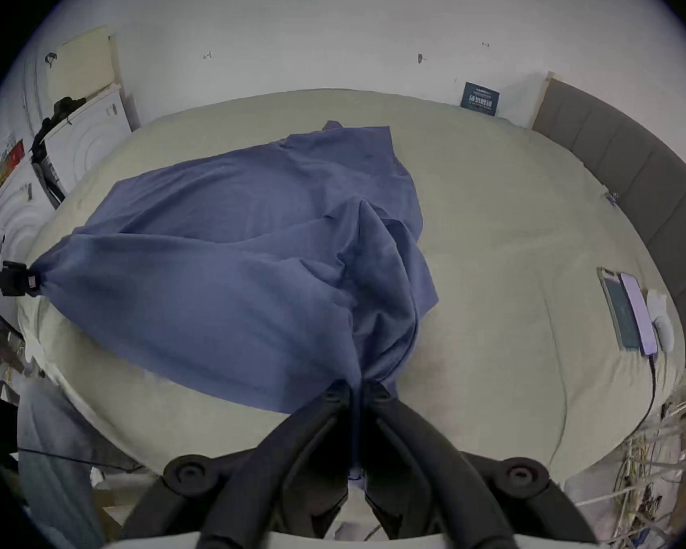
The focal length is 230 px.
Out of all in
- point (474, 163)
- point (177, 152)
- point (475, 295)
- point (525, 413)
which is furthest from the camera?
point (177, 152)

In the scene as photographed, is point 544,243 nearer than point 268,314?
No

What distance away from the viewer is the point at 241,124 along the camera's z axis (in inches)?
18.59

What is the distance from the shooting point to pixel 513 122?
29.37 inches

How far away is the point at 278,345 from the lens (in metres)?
0.165

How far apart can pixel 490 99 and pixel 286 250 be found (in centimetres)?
116.5

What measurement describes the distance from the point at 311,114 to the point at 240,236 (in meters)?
0.448

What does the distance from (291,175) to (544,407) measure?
37.6 cm

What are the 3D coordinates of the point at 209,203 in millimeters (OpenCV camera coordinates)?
(-167, -88, 250)

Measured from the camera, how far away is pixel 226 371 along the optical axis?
0.155 m

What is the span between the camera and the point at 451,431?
13.1 cm

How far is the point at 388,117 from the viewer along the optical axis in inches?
18.66

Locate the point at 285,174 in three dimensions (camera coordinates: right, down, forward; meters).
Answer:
(-0.076, -0.129, 0.277)

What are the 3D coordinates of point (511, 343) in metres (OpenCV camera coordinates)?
(0.152, 0.062, 0.166)

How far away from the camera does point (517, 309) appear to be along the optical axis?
18.4cm

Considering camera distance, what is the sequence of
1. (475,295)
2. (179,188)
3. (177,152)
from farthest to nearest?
(177,152), (179,188), (475,295)

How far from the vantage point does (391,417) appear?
0.224ft

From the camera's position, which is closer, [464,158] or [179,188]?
[179,188]

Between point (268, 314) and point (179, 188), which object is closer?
point (268, 314)

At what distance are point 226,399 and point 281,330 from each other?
2.79 inches

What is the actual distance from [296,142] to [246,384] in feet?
1.013

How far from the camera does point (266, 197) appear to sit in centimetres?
25.3

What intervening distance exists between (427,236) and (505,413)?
0.189 meters
